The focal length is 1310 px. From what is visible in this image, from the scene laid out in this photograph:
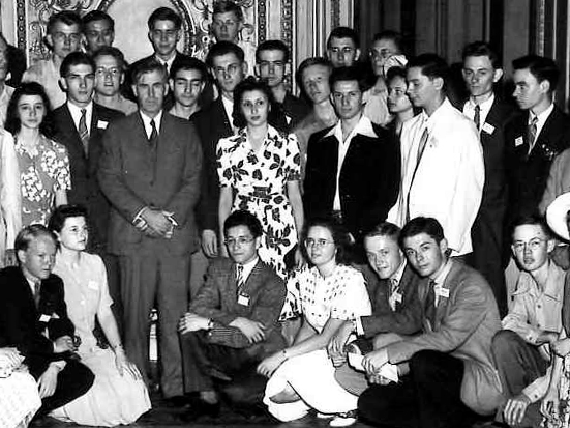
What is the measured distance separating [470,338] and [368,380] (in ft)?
1.49

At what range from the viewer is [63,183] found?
5.80 m

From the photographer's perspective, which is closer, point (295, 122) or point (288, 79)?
point (295, 122)

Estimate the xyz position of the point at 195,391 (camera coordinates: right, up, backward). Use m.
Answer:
(-0.38, -0.76, -5.60)

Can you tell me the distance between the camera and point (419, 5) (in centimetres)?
1183

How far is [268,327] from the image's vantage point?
5.59 meters

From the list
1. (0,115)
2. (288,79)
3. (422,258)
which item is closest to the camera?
(422,258)

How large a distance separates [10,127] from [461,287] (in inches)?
83.4

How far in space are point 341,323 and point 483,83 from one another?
4.54 feet

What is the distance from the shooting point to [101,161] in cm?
583

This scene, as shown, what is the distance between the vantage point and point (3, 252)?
568 centimetres

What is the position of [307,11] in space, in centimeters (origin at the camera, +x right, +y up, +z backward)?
(13, 118, -771)

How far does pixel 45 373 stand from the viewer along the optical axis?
5228mm

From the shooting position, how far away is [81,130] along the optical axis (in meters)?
5.99

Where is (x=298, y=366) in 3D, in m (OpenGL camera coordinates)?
(0.06, -0.63, -5.44)

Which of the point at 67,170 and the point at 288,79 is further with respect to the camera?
the point at 288,79

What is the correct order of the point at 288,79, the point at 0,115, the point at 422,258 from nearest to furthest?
the point at 422,258
the point at 0,115
the point at 288,79

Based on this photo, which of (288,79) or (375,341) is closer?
(375,341)

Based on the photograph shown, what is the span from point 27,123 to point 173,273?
92 centimetres

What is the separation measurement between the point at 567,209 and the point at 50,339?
6.99 feet

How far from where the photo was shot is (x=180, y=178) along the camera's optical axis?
230 inches

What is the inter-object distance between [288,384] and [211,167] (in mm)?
1129

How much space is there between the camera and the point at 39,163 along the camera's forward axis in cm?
574
